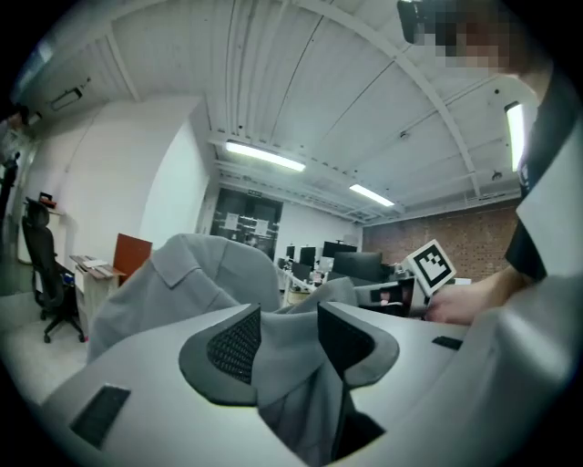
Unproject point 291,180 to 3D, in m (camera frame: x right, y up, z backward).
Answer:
(0.031, 1.230, -2.957)

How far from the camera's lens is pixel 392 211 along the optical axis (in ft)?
12.018

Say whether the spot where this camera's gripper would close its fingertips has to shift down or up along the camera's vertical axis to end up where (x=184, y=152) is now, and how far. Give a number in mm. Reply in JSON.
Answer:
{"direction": "up", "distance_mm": 1092}

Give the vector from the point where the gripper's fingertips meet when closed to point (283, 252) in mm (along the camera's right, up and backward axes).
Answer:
(-204, -443, -3840)

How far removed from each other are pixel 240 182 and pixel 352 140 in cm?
284.3

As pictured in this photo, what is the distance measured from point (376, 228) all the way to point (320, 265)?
11.507ft

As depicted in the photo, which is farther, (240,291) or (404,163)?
(404,163)

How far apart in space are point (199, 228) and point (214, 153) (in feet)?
5.877

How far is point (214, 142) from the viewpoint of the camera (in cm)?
188.4

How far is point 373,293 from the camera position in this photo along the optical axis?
192 mm

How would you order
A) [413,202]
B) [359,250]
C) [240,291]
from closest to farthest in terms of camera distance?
[240,291]
[413,202]
[359,250]

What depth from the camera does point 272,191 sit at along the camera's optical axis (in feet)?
12.200

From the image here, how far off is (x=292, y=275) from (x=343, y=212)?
9.628ft

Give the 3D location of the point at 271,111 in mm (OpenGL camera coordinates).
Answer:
(-262, 1661, -1479)

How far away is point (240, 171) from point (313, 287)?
2.782 m

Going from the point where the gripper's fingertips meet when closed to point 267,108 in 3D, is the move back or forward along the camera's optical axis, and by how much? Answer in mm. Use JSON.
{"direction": "forward", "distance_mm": 1313}

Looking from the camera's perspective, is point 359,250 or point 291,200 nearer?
point 291,200

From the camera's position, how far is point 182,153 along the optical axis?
4.254 ft

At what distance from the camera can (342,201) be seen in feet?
11.232

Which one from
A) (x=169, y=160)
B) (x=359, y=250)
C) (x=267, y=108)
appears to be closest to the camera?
(x=169, y=160)

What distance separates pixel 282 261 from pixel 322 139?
283.6cm

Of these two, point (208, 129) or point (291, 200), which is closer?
point (208, 129)

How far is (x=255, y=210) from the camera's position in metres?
3.949

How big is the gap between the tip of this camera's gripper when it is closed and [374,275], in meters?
1.096

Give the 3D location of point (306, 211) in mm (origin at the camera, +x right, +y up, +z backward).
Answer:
(505, 757, -4292)

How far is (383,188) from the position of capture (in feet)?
9.077

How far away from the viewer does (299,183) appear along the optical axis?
3017 mm
